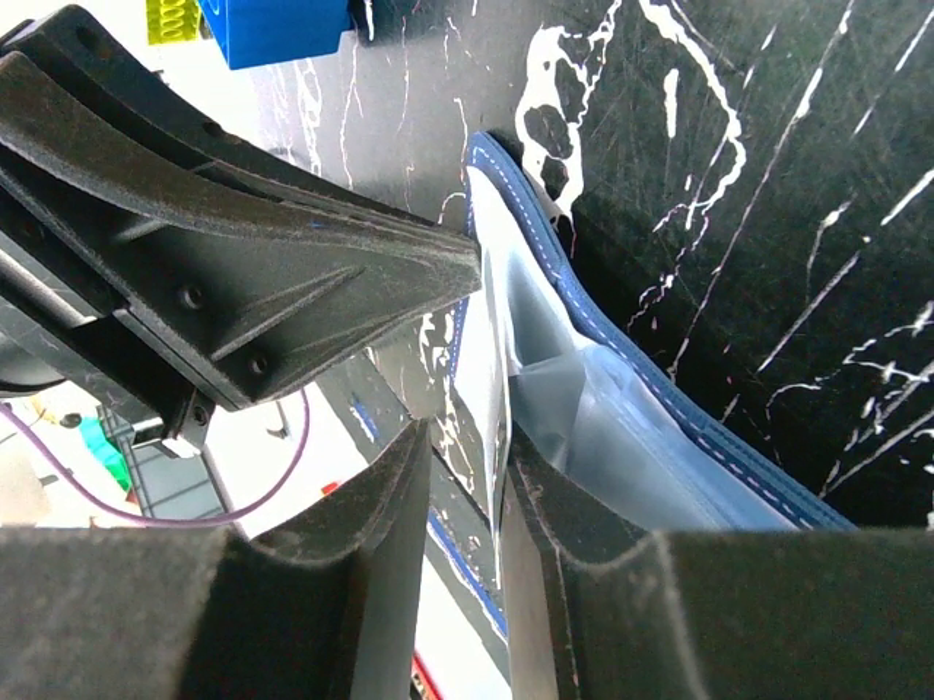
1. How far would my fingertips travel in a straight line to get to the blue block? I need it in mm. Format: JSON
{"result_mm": 136}
